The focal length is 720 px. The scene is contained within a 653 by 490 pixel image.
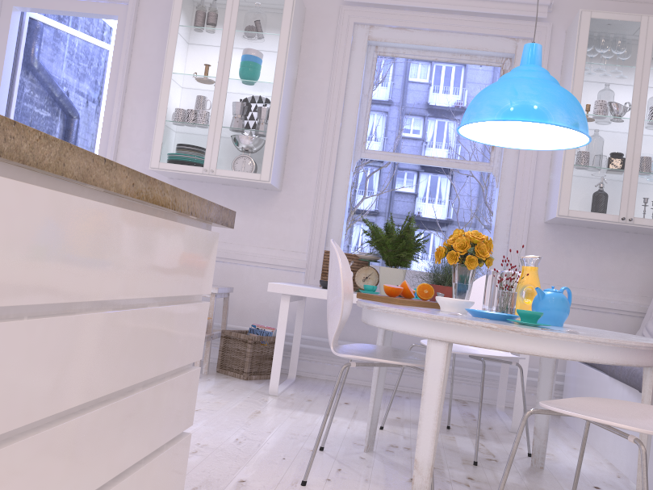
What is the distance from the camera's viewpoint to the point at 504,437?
365cm

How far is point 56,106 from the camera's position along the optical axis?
5.86m

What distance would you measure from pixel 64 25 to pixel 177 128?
1976 millimetres

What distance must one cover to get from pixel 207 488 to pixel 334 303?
738mm

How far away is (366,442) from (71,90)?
14.2 feet

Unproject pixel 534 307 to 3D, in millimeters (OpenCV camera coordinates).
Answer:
(783, 237, 2697)

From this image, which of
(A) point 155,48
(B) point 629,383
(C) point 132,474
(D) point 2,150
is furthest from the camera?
(A) point 155,48

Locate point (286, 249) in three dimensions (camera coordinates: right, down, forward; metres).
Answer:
(-0.27, 0.03, 4.97)

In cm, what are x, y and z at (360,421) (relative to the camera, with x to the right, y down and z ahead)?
(17, 88, 358)

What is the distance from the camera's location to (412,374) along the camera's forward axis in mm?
4810

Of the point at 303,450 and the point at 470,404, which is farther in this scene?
the point at 470,404

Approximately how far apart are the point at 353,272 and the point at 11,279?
3794 mm

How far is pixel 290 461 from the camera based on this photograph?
2687 millimetres

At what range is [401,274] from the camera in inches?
169

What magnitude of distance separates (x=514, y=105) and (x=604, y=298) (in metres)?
2.31

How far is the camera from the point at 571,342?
216 centimetres

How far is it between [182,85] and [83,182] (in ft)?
12.7

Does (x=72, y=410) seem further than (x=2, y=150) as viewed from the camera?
Yes

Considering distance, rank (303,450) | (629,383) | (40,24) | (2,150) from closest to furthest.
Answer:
(2,150) < (303,450) < (629,383) < (40,24)

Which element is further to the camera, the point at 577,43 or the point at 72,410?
the point at 577,43

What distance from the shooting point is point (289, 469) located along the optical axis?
2.58 metres

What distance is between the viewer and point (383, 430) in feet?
11.3

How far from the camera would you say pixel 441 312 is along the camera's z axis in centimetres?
250
